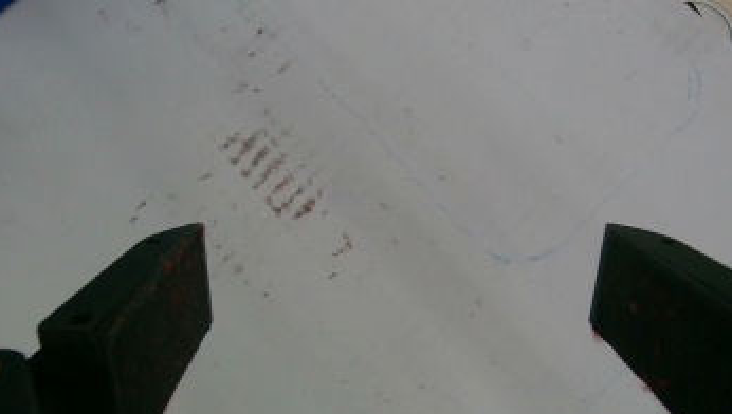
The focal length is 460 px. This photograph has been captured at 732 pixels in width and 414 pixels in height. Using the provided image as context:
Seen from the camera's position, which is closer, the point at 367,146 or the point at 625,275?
the point at 625,275

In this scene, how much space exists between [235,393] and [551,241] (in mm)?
211

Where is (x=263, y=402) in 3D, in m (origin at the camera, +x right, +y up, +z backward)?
(-0.061, -0.116, -0.267)

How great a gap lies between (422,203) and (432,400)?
0.384ft

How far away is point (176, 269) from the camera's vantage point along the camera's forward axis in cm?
8.1

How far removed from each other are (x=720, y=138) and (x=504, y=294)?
0.170m

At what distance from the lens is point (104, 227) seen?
0.291 m

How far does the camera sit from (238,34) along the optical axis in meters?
0.318

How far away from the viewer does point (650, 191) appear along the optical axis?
0.940 ft

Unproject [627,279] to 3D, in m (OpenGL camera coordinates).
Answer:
(0.049, -0.014, -0.087)

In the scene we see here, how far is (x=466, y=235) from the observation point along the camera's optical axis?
11.18 inches

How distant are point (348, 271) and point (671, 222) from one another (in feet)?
0.654

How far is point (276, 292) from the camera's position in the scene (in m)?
0.280

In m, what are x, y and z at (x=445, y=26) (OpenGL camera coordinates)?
(0.053, 0.122, -0.314)

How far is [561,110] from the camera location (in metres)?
0.299

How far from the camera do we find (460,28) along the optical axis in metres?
0.314

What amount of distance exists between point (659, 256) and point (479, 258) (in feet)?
0.664

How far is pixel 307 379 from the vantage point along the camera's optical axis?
26.9 cm

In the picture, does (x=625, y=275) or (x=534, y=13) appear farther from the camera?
(x=534, y=13)

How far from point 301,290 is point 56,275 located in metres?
0.156
